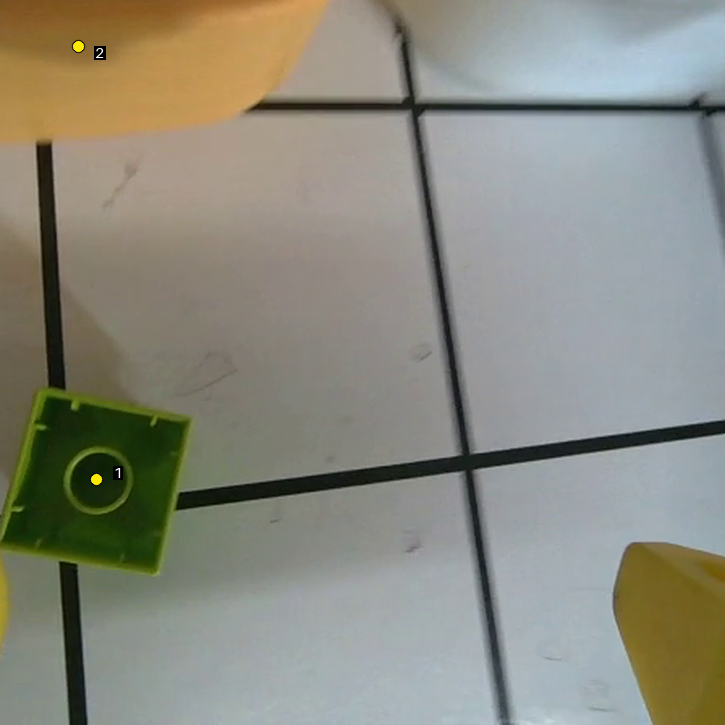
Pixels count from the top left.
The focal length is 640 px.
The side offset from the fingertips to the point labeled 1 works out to 0.04 m to the left.
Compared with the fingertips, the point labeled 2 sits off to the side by 0.04 m to the left.
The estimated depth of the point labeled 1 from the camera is 0.13 m.
